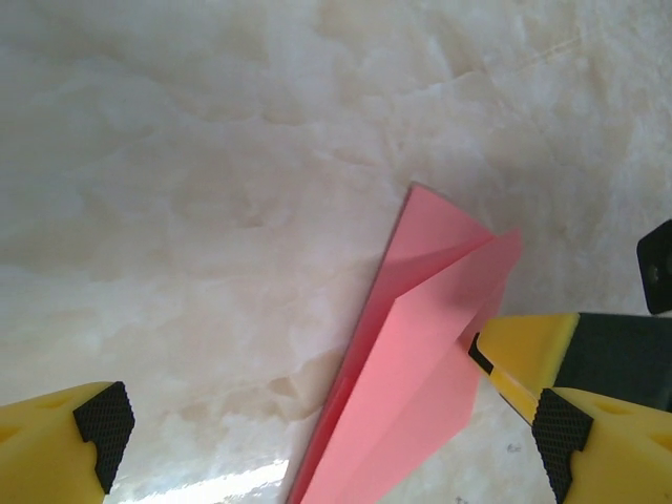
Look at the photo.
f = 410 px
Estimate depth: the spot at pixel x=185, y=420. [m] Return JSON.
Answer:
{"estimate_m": 0.153}
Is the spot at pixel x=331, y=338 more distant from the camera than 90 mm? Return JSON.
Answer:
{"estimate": true}
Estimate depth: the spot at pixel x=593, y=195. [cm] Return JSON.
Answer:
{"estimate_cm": 32.1}
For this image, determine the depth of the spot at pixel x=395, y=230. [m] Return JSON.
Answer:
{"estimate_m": 0.209}
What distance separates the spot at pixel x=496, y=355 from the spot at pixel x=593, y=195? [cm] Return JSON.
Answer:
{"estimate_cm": 22.4}
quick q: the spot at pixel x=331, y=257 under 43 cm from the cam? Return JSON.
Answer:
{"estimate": true}
